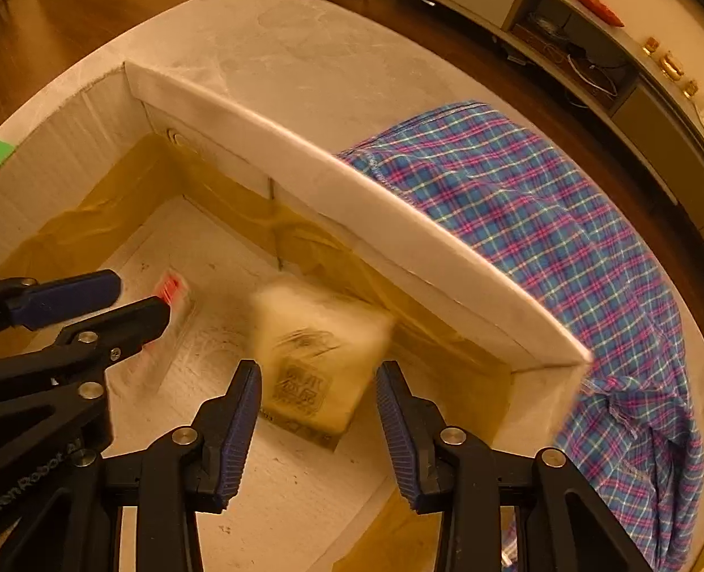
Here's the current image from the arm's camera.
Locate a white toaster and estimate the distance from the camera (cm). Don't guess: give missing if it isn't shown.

missing

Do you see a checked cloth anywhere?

yes

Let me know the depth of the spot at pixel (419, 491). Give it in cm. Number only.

6.5

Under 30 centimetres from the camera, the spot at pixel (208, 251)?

yes

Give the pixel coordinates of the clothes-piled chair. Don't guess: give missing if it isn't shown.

missing

